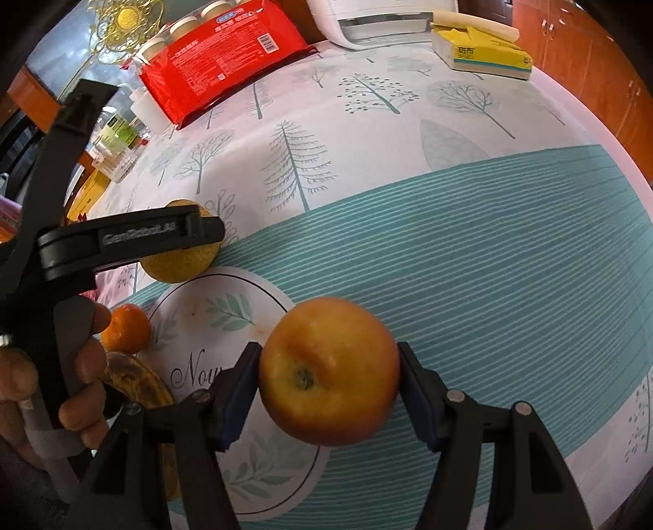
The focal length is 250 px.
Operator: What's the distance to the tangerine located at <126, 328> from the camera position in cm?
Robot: 15.8 centimeters
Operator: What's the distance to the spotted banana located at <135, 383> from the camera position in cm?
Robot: 13.5 centimeters
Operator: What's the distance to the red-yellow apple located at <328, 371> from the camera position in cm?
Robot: 8.3 centimeters
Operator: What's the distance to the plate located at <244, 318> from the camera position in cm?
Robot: 16.5 centimeters
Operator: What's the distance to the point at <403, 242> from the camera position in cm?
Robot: 15.3 centimeters
